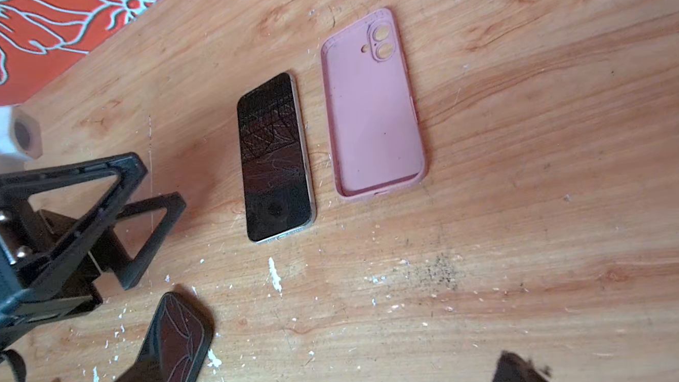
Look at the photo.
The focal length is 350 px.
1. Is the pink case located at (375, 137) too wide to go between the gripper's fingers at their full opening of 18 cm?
no
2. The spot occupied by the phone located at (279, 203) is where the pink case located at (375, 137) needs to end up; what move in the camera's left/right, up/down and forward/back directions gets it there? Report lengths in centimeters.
left: 8.1 cm, down: 5.2 cm, forward: 2.7 cm
